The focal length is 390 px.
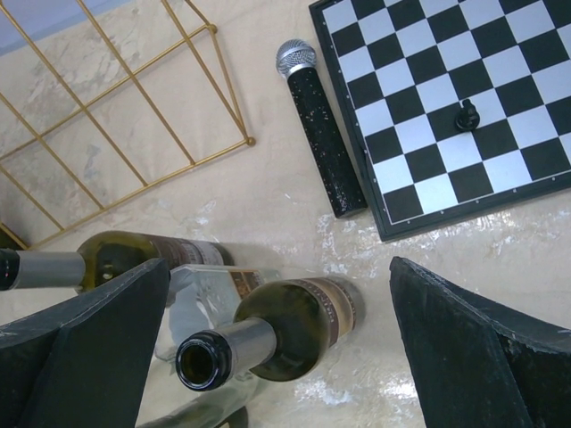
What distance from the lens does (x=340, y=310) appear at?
32.2 centimetres

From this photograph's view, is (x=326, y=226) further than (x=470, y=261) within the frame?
Yes

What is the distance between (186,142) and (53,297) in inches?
12.89

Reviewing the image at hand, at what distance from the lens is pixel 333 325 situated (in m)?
0.293

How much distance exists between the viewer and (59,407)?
76 millimetres

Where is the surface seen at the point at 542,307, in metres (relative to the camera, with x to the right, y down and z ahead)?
(0.256, 0.093, 0.385)

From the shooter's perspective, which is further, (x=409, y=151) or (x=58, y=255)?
(x=409, y=151)

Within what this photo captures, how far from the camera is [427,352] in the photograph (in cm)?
11.2

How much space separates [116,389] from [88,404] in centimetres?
1.5

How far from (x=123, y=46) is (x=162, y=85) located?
11.8 centimetres

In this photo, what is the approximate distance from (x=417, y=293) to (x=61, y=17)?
2.742 feet

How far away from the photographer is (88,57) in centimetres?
66.2

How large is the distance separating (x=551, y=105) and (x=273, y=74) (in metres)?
0.326

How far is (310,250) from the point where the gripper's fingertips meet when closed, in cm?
33.1

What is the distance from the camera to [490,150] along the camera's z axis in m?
0.402

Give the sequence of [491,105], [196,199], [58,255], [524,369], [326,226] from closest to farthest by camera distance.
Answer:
[524,369] < [58,255] < [491,105] < [326,226] < [196,199]

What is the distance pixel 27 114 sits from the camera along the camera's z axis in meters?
0.700

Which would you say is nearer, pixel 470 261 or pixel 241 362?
pixel 241 362

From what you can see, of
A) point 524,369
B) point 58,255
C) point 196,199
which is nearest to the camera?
point 524,369

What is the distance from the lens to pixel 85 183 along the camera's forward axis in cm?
62.5

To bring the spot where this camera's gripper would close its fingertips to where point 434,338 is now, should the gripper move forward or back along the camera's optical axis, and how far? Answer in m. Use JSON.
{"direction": "back", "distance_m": 0.040}

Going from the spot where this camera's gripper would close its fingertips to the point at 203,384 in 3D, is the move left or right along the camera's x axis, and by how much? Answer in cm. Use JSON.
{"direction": "left", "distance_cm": 3.5}

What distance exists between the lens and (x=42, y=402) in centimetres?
7.0

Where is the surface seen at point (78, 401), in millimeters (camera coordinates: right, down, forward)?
(-45, 41, 83)

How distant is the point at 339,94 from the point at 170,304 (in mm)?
314

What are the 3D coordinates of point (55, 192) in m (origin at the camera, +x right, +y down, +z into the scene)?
(-0.388, -0.037, 0.645)

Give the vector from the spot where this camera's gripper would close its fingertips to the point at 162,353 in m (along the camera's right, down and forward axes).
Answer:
(-0.091, 0.080, 0.149)
